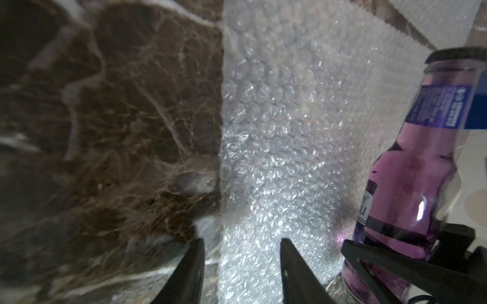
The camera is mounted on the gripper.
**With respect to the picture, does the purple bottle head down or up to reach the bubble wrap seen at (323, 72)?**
up

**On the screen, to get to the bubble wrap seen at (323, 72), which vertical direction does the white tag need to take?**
up

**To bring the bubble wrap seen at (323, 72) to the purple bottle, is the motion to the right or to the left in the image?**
right

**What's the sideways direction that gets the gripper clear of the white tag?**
left

